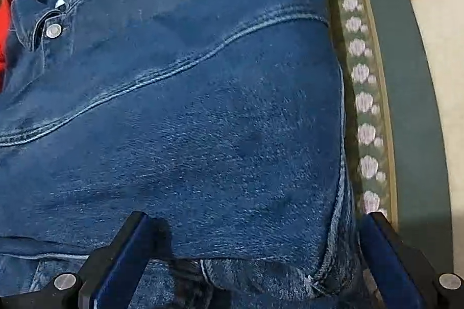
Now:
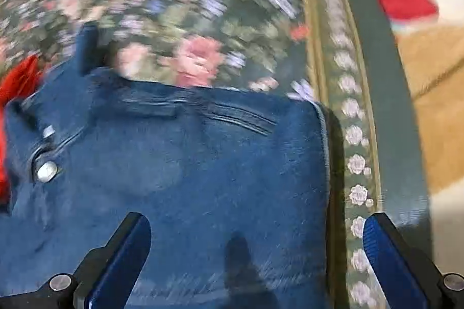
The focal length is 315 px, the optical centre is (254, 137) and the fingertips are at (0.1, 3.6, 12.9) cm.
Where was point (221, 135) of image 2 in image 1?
out of view
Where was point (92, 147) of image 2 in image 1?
out of view
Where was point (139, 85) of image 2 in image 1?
out of view
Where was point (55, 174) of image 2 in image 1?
[61, 32]
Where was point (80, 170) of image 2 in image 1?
[89, 20]
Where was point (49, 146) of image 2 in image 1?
[57, 11]
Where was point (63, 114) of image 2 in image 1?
out of view
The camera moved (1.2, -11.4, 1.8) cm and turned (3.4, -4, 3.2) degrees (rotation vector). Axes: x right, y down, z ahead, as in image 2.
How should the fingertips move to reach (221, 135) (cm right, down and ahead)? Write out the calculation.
In image 1: out of view, so can't triangulate
Depth by eye: about 21.0 cm
Right of the camera = (x - centre x) * depth / focal length = (221 - 254) * 21.0 / 315 = -2.2 cm
Down from the camera = (y - centre y) * depth / focal length = (135 - 137) * 21.0 / 315 = -0.1 cm
Offset = (right, down, depth) - fingertips = (-2.2, -0.1, 21.0) - (0.1, 3.6, 12.9) = (-2.3, -3.7, 8.1) cm
Between the fingers? no
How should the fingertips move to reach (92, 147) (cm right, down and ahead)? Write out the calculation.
In image 1: out of view, so can't triangulate
Depth by eye: about 24.4 cm
Right of the camera: about -13.9 cm
Down from the camera: about 0.8 cm
Offset = (right, down, depth) - fingertips = (-13.9, 0.8, 24.4) - (0.1, 3.6, 12.9) = (-14.0, -2.8, 11.5) cm
Between the fingers? no
